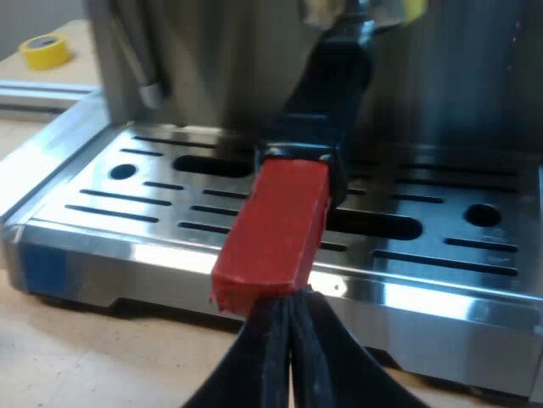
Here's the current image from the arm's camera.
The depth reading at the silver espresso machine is 253 mm.
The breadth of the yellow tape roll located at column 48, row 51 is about 53 mm.
